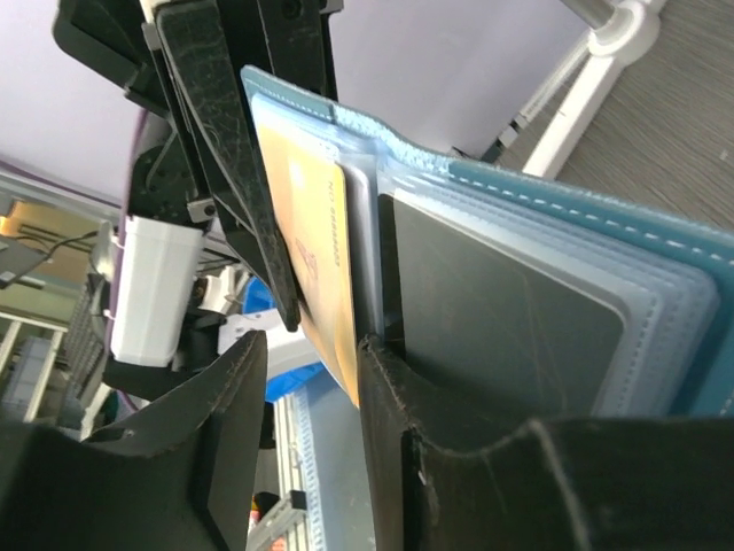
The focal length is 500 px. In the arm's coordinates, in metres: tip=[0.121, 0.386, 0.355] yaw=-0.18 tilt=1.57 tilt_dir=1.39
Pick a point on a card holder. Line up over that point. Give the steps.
Card holder: at (728, 280)
Going straight down, the gripper lands: right of the image
Offset right in the image ≈ 0.097 m (as if seen from straight overhead; perspective puts the point's pixel left of the landing spot)
Offset up in the image ≈ -0.044 m
Image right, in the arm's axes = (cos(yaw), sin(yaw)) = (cos(-0.18), sin(-0.18)) = (0.984, -0.179)
Image up, in the arm's axes = (-sin(yaw), cos(yaw)) = (0.179, 0.984)
Move = offset right × image right + offset up × image up = 0.097 × (0.984, -0.179) + (-0.044) × (0.179, 0.984) = (0.088, -0.061) m
Target = tip + move = (0.121, 0.386) + (0.088, -0.061) = (0.209, 0.325) m
Length of the move = √(0.088² + (-0.061)²) = 0.107 m
Already lined up (within 0.02 m)? 0.107 ≥ 0.02, so no
